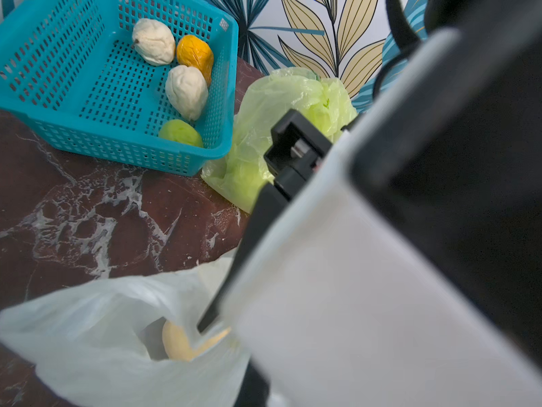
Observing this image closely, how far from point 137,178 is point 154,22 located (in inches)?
10.88

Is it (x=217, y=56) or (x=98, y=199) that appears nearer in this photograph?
(x=98, y=199)

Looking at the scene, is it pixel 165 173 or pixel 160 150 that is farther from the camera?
pixel 165 173

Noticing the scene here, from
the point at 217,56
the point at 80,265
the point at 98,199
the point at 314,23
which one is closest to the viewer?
the point at 80,265

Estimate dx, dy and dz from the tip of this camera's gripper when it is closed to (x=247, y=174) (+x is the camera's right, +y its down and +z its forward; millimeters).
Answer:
(-35, -90, 241)

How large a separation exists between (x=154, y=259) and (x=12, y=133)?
0.807ft

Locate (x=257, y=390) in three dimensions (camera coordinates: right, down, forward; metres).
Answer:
(-0.004, 0.050, 0.066)

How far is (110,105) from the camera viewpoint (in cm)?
37.8

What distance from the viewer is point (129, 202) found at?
32.8cm

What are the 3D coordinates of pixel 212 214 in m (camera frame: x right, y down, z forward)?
(-0.095, 0.017, 0.371)

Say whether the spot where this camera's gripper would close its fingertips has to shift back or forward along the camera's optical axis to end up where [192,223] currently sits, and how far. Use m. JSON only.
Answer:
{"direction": "forward", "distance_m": 0.256}

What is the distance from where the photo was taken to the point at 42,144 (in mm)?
314

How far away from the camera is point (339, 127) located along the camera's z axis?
32.8 centimetres

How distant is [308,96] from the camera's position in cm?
31.0

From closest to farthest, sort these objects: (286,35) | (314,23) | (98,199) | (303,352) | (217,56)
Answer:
1. (303,352)
2. (98,199)
3. (217,56)
4. (314,23)
5. (286,35)

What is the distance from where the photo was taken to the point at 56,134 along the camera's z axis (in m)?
0.275

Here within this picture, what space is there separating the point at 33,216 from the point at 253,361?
35.2cm

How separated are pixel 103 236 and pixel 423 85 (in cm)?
36.0

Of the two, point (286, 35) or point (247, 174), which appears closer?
point (247, 174)

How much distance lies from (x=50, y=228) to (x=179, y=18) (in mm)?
417

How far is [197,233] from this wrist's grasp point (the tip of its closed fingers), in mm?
276

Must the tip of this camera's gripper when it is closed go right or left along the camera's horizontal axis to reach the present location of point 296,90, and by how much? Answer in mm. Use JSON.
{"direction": "right", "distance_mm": 34}

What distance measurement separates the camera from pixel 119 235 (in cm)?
30.5

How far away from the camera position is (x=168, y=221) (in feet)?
1.108

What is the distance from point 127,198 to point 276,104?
0.805 ft

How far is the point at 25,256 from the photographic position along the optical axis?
25.8 cm

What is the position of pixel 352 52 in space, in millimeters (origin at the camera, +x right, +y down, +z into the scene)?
(200, -344, 553)
